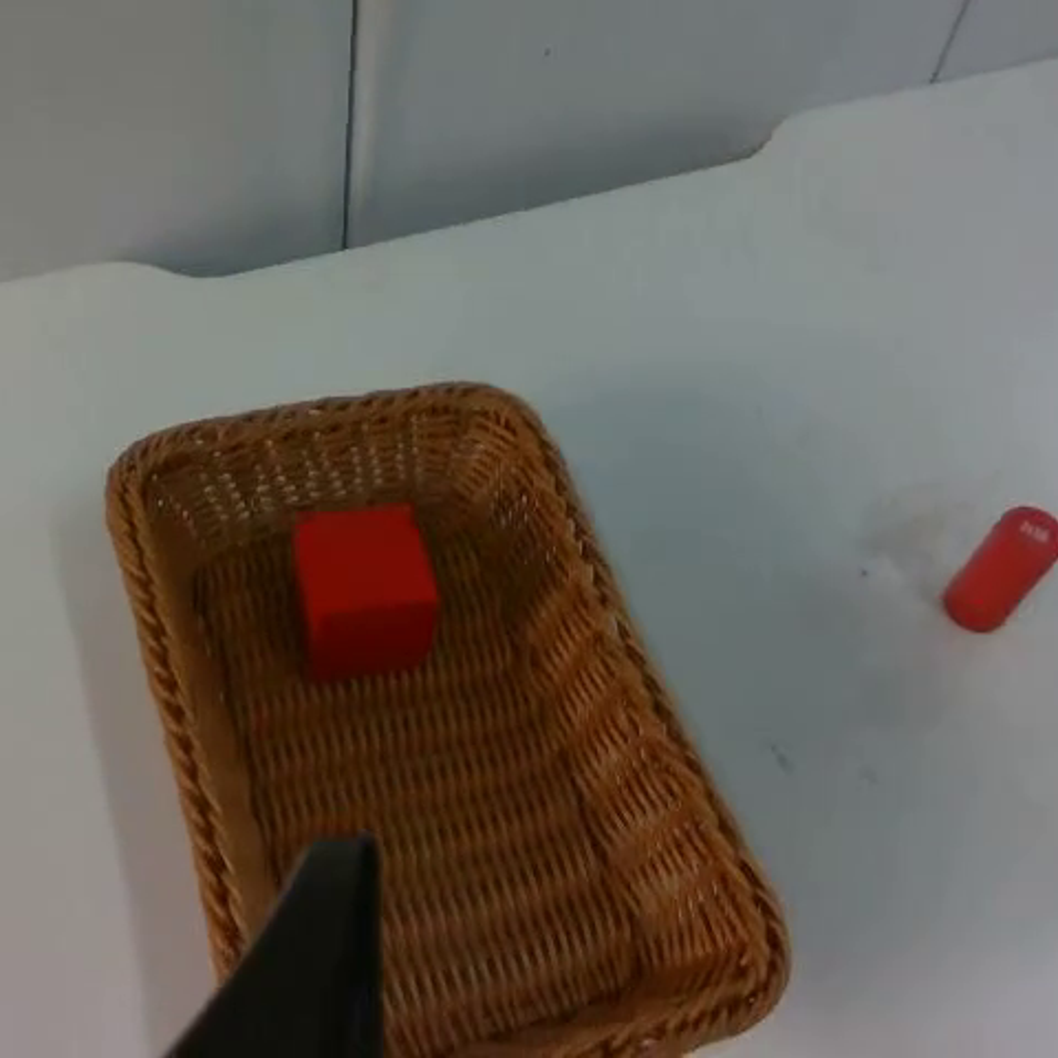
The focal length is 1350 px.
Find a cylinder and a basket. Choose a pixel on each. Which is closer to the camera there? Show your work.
Cylinder: at (1001, 569), depth ~ 58.3 cm
Basket: at (682, 818), depth ~ 49.3 cm
Comparison: 49.3 < 58.3
Closer to the camera: basket
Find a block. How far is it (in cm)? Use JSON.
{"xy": [364, 587], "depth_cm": 52.0}
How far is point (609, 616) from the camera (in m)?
0.53
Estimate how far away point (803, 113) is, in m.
0.84
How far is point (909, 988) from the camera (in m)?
0.51
